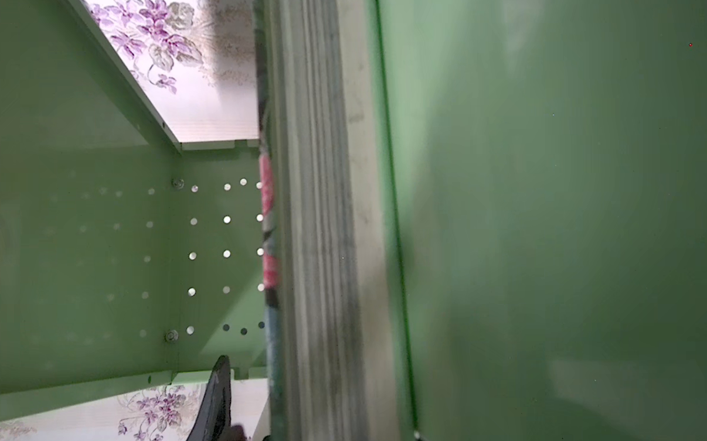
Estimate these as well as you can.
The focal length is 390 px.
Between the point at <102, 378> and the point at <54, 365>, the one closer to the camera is the point at <54, 365>.
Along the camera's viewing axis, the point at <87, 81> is 23.3 cm out.
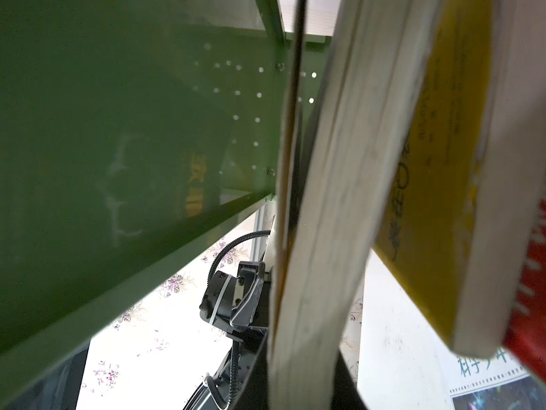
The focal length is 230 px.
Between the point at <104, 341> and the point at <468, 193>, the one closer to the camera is the point at <468, 193>.
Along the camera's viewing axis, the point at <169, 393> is 83.8 cm out.
